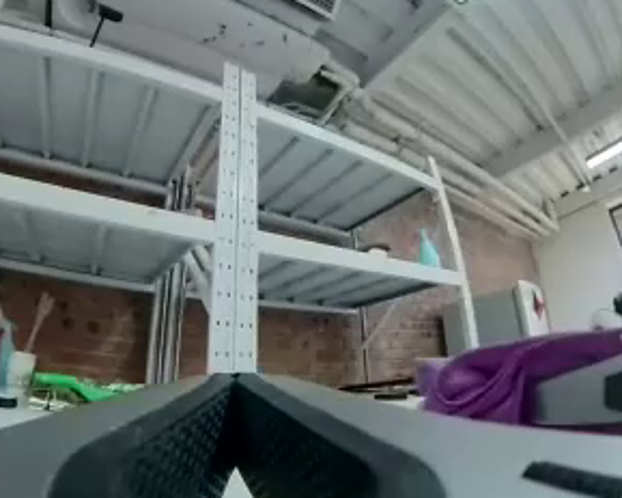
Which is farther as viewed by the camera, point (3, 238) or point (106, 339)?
point (106, 339)

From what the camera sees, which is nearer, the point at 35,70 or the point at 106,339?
the point at 35,70

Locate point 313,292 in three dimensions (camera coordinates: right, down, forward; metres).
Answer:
(0.011, 0.179, 1.370)

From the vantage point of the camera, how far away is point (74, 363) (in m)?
0.913

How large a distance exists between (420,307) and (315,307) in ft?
3.351

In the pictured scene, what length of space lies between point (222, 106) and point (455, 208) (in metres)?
2.858

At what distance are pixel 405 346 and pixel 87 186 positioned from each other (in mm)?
1954

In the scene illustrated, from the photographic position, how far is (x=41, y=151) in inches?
36.56

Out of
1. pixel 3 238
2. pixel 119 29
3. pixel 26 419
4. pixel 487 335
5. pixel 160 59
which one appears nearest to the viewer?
pixel 26 419

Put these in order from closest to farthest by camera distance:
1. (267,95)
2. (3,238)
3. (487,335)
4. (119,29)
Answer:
(3,238)
(119,29)
(267,95)
(487,335)

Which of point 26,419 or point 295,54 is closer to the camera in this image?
point 26,419

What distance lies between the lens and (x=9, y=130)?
0.790 metres

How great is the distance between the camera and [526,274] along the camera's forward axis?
3999mm

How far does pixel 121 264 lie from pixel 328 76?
1430 mm

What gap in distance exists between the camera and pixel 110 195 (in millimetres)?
1156

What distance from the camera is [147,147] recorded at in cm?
101.9

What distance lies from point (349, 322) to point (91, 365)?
4.178 feet

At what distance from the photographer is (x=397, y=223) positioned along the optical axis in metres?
2.402

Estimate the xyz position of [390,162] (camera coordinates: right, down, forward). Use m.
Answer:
(0.315, -0.327, 1.255)

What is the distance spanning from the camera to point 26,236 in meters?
0.653

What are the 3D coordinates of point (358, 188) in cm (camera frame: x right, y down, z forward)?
(21.2, -26.3, 144.3)

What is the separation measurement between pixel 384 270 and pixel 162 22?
1.421 metres

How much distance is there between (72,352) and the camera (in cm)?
91.8
